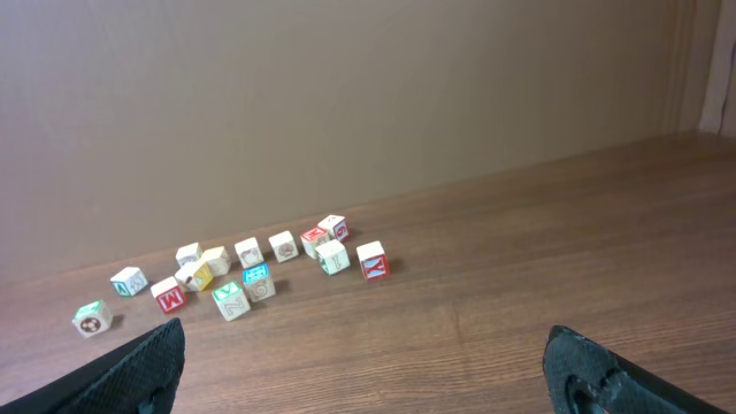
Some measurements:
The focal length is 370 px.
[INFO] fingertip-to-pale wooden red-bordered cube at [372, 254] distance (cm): 34
